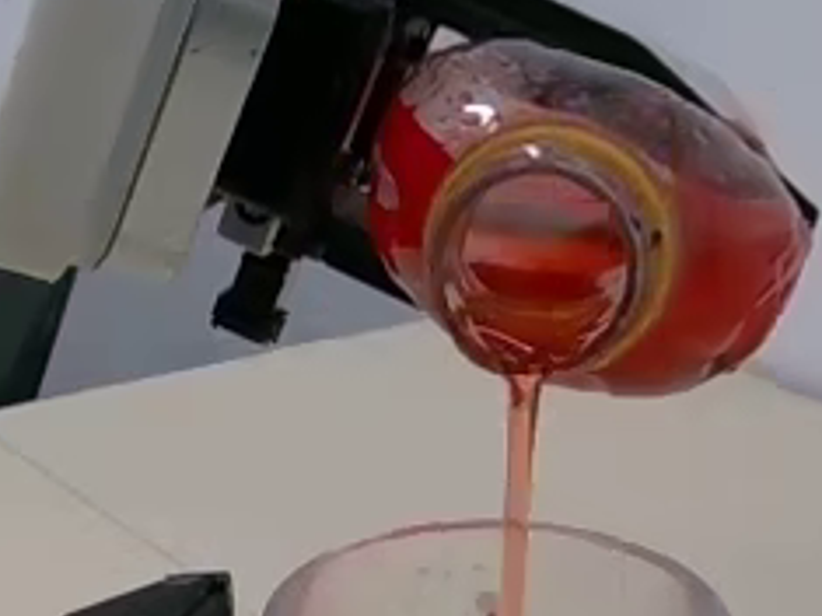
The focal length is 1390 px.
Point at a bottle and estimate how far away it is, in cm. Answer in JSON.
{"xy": [599, 239], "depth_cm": 17.1}
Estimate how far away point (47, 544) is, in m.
0.575
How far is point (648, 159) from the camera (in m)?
0.171
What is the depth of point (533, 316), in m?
0.175
